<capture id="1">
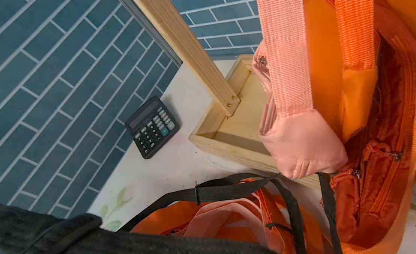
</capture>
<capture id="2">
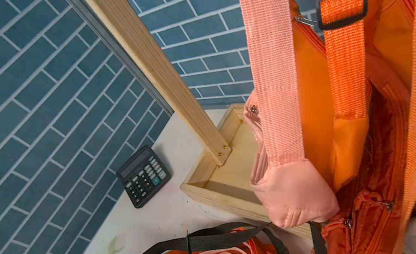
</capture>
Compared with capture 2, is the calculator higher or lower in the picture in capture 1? higher
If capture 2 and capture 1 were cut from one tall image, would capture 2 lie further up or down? up
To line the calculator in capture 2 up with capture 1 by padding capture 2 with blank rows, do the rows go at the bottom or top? bottom
